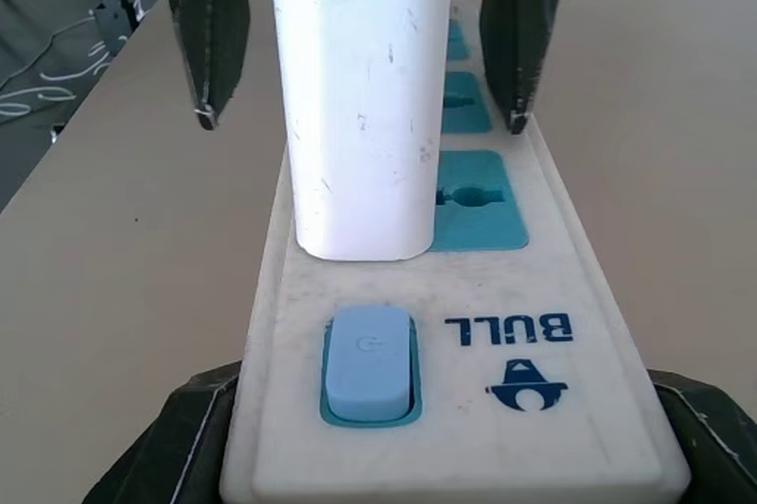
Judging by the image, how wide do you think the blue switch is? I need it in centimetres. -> 1.2
